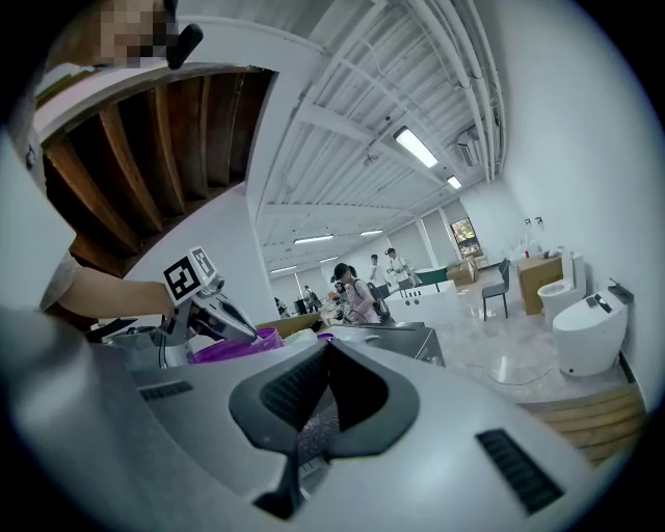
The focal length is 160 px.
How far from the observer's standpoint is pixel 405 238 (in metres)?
4.348

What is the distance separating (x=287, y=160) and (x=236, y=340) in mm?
2069

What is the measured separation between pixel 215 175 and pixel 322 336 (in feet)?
5.732

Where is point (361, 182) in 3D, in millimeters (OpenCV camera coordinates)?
(513, -1507, 2702)

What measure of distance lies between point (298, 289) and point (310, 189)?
2780 millimetres

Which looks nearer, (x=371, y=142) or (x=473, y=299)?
(x=371, y=142)

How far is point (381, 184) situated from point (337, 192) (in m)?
1.003

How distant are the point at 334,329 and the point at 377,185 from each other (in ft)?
10.293

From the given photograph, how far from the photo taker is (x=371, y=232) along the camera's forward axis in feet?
13.879

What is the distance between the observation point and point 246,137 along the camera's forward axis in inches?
45.25

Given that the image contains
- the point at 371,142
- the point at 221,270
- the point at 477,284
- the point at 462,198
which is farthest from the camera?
the point at 462,198

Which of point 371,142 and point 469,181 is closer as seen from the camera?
point 371,142

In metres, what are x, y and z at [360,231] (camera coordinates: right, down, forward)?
(0.768, -0.929, 4.444)

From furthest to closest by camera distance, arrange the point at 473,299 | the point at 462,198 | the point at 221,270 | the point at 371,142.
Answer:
the point at 462,198
the point at 473,299
the point at 371,142
the point at 221,270

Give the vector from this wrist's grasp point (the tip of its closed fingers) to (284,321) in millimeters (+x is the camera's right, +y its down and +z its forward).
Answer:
(-376, 401, 1038)

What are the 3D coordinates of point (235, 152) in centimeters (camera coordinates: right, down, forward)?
(-100.0, -113.3, 124.2)

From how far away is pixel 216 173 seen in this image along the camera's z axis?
1208 mm

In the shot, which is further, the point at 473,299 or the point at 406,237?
the point at 406,237

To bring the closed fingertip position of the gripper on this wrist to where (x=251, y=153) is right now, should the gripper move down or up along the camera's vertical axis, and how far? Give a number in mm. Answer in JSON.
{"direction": "up", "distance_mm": 1110}

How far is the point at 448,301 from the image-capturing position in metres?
2.294

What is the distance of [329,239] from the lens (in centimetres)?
420.5

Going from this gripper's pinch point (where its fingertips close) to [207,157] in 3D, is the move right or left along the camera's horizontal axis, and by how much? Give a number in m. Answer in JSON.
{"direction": "left", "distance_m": 1.108}

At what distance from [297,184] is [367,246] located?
2953mm

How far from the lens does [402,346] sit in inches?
14.00

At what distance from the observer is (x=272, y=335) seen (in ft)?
0.784

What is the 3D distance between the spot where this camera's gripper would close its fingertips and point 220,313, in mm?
222

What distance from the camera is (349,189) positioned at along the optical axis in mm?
2846
